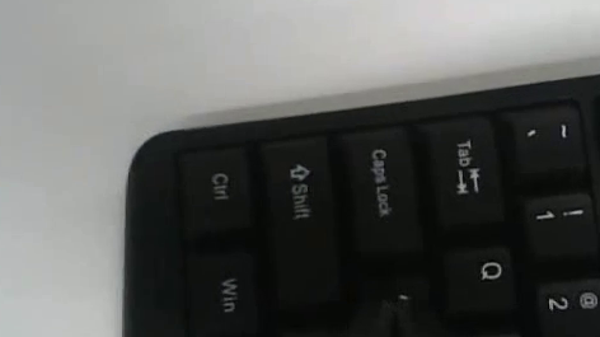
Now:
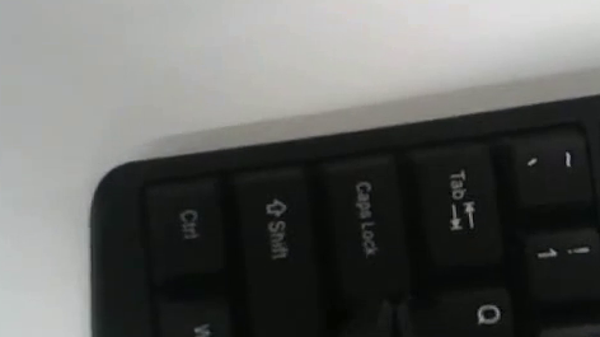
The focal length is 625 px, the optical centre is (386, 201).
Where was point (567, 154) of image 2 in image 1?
[563, 126]
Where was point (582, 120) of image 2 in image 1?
[577, 97]
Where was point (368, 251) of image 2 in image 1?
[382, 212]
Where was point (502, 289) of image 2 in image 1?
[504, 248]
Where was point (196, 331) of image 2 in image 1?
[223, 284]
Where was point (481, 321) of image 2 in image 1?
[484, 276]
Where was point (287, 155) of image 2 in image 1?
[310, 127]
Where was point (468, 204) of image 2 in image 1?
[473, 170]
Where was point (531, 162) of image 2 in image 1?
[531, 133]
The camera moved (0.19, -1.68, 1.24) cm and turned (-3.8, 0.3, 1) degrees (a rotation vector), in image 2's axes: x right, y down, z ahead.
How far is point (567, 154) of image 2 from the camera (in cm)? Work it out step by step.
Match in image 1: (563, 126)
Lens distortion: small
Corrected for the turn = (563, 126) rotated by (3.8, -0.3, -1) degrees = (560, 81)
Shift in y = 81 - 154 = -73 px
Pixels from centre = 81 - 201 = -120 px
Depth = (focal length × move down - pixels from centre × move ahead) / shift = (625 × (-1.68) - (-120) × 1.24) / (-73) = (-1050 - (-148.8)) / (-73) = -901.2 / (-73) = 12.3 cm
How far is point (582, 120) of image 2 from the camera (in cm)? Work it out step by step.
Match in image 1: (577, 97)
Lens distortion: small
Corrected for the turn = (577, 97) rotated by (3.8, -0.3, -1) degrees = (574, 51)
Shift in y = 51 - 120 = -69 px
Pixels from centre = 51 - 201 = -150 px
Depth = (focal length × move down - pixels from centre × move ahead) / shift = (625 × (-1.68) - (-150) × 1.24) / (-69) = (-1050 - (-186)) / (-69) = -864 / (-69) = 12.5 cm
